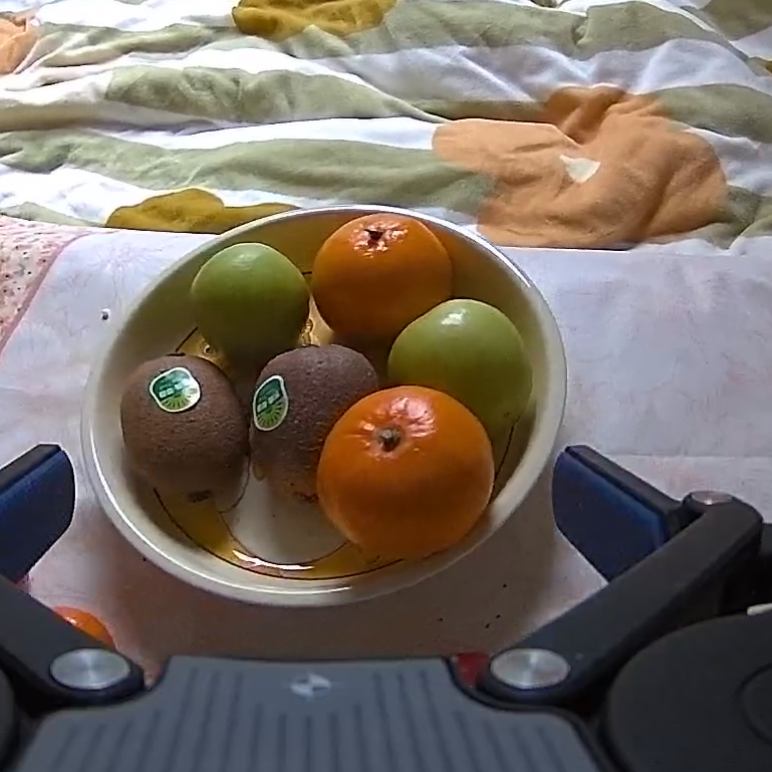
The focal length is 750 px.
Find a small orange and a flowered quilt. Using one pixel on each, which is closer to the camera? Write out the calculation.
Small orange: pixel (405, 466), depth ~ 22.6 cm
Flowered quilt: pixel (656, 67), depth ~ 71.9 cm
Depths: 22.6 < 71.9
Closer to the camera: small orange
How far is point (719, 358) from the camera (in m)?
0.303
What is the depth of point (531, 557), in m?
0.261
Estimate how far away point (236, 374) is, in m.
0.337
